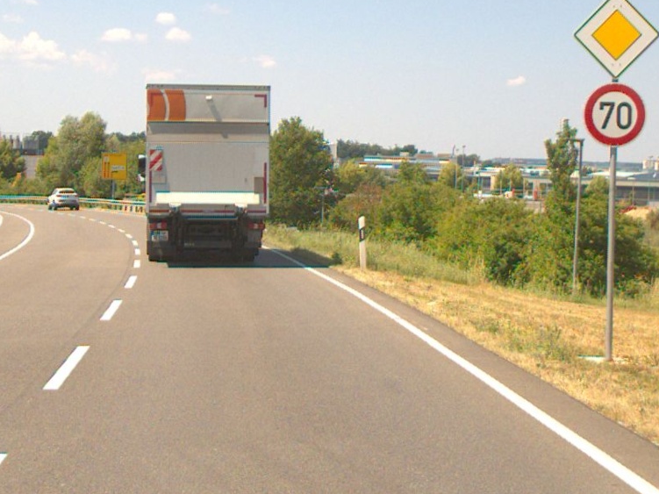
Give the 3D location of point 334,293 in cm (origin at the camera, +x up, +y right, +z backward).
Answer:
(-64, 7, -2075)

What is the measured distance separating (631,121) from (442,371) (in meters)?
3.42

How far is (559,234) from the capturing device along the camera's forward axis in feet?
156

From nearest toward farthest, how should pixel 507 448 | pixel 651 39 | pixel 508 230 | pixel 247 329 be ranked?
pixel 507 448 → pixel 651 39 → pixel 247 329 → pixel 508 230

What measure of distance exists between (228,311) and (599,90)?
5.94 m

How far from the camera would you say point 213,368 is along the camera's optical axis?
1207 centimetres

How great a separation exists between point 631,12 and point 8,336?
6.94m

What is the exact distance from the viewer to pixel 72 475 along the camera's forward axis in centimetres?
745

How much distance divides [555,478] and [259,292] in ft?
44.1

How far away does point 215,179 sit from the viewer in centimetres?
2838

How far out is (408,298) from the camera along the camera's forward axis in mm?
19869

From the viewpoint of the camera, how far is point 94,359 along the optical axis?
12.6 meters

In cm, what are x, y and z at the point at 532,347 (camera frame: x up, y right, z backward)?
(-91, 194, -1372)

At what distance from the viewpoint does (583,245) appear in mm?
46825

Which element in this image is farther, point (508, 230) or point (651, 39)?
point (508, 230)

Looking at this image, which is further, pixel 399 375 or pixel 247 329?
pixel 247 329

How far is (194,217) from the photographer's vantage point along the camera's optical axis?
3222 cm

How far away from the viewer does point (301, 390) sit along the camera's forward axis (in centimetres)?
1073

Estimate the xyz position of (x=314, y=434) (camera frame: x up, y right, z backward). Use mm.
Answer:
(-1099, -94, -8766)

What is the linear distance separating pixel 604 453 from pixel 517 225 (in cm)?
4943

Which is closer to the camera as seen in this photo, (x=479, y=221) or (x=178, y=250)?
(x=178, y=250)

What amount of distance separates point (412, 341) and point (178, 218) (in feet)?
48.3

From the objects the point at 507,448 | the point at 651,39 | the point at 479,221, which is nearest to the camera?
the point at 507,448
